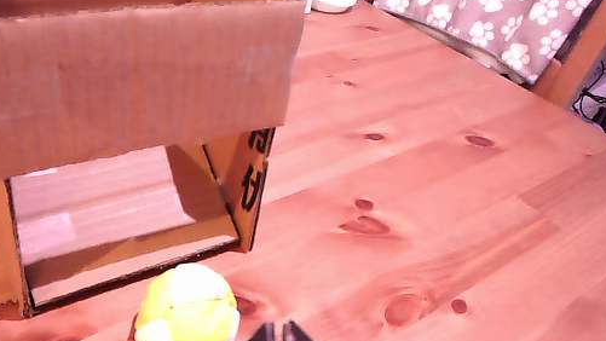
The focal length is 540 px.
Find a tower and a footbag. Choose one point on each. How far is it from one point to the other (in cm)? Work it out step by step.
Tower: pixel (126, 92), depth ≈ 24.0 cm
Footbag: pixel (188, 316), depth ≈ 27.2 cm
Difference in the image plane ≈ 10.7 cm
Depth difference = 27.2 - 24.0 = 3.2 cm
Distance = √(difference in the image plane² + depth difference²) = √(10.7² + 3.2²) = 11.2 cm
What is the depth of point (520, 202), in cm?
46.5
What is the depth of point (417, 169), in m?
0.481
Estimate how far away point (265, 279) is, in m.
0.357
